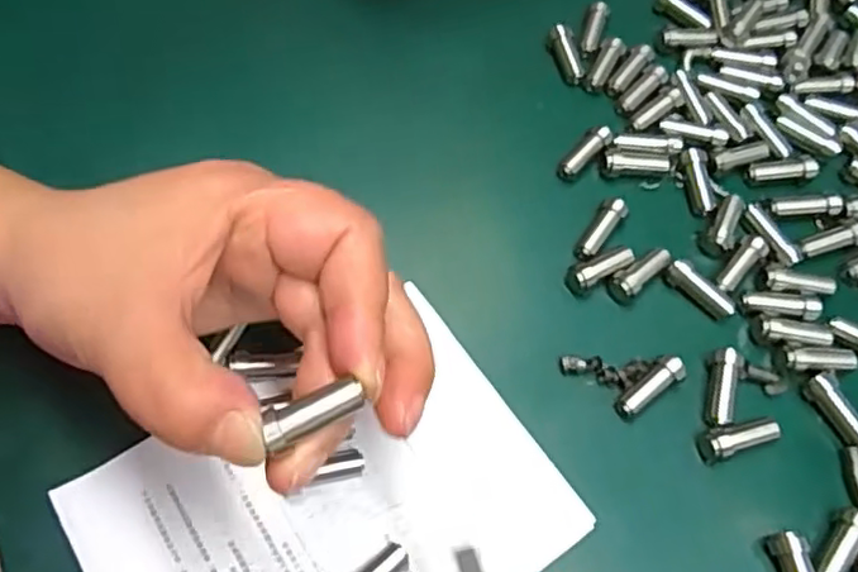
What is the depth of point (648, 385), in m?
0.265
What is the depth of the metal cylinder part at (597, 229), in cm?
29.7
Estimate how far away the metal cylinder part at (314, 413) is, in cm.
18.0
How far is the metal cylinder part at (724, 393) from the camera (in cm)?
26.9
